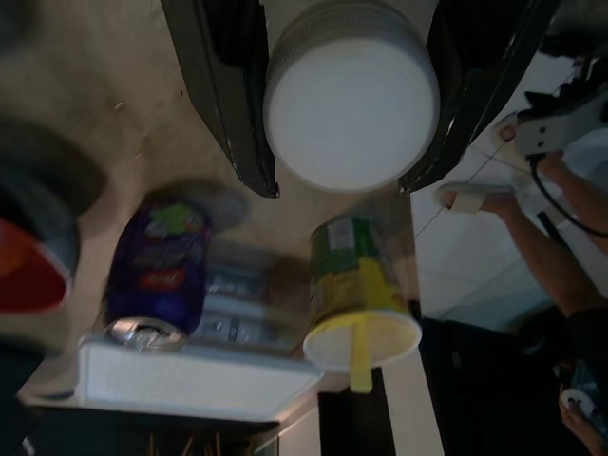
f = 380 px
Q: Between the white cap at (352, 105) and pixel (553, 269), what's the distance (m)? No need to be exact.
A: The distance is about 1.15 m.
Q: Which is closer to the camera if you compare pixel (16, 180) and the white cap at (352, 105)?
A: Looks like the white cap at (352, 105).
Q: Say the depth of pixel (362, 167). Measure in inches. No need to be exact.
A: It's roughly 3 in from the lens.
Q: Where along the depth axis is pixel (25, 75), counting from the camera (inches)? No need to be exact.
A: It's about 9 in away.
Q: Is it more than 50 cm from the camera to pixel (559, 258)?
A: yep
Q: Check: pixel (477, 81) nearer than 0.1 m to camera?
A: yep
